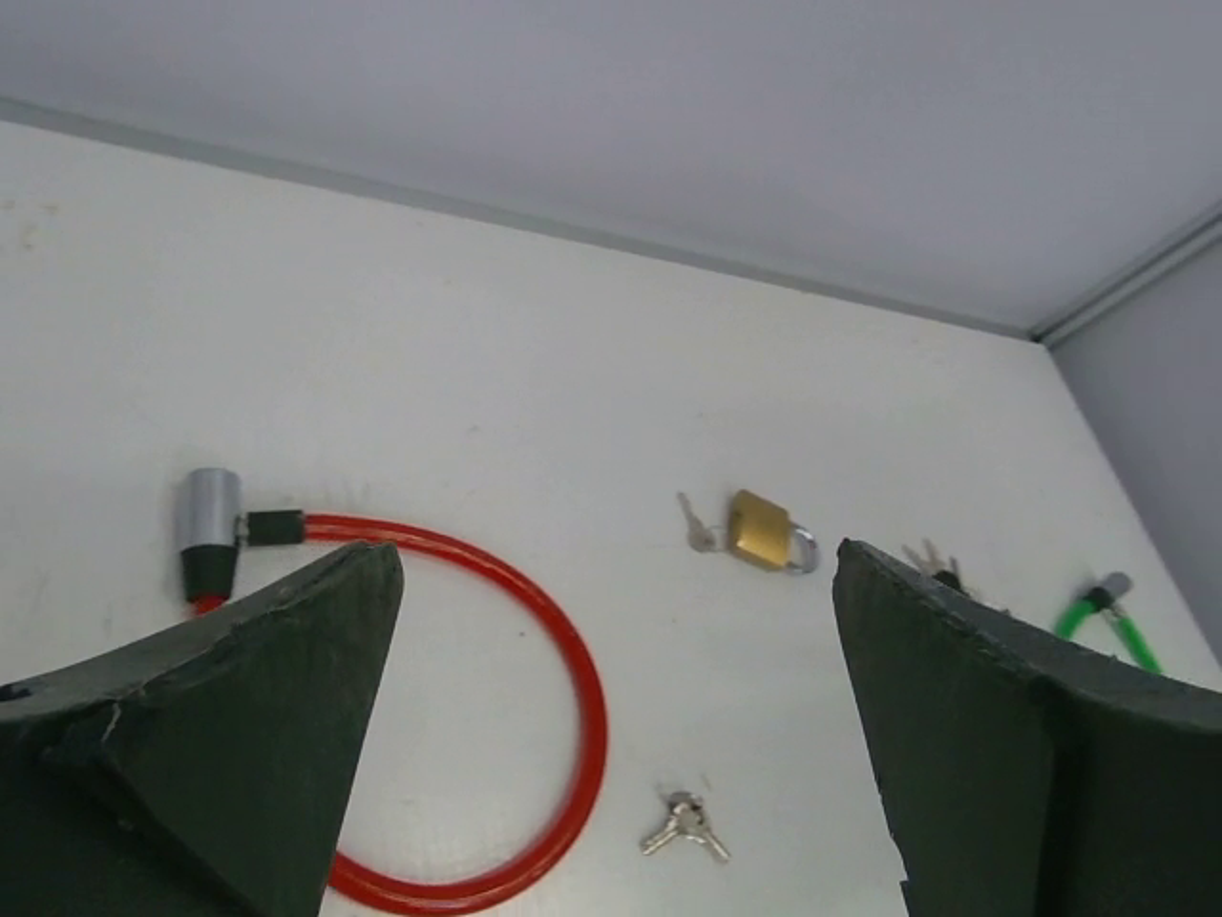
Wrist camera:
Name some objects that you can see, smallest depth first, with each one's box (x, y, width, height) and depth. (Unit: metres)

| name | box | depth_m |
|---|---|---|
| silver key | [642, 793, 89, 71] | 0.397 |
| silver key | [678, 493, 44, 59] | 0.497 |
| brass padlock | [727, 489, 92, 84] | 0.505 |

